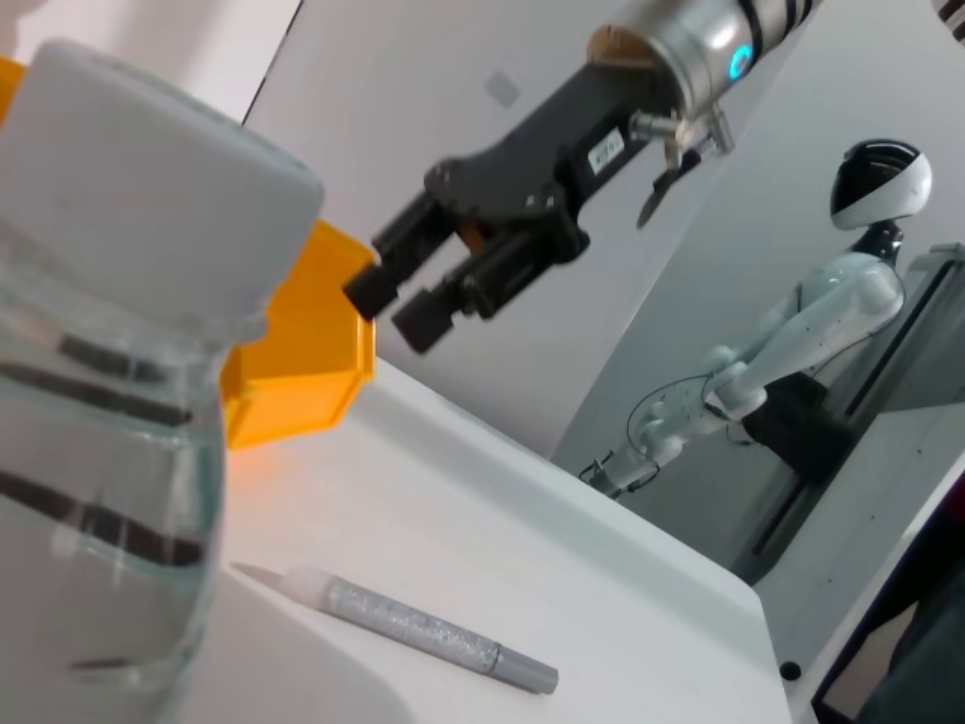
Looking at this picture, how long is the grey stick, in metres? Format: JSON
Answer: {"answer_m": 0.142}
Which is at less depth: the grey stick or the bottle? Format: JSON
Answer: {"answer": "bottle"}
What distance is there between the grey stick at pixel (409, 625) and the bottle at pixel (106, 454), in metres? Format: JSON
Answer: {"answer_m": 0.315}
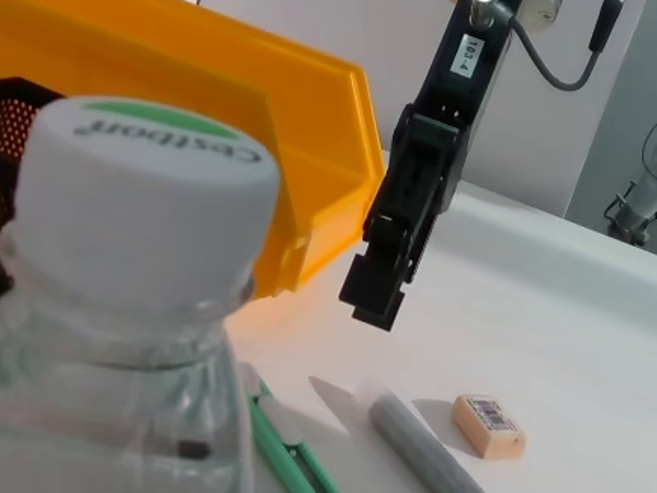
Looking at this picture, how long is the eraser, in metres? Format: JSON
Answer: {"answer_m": 0.036}
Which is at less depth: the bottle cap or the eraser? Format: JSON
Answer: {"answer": "bottle cap"}
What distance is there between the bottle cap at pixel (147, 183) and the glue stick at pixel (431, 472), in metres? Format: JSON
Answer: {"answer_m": 0.296}
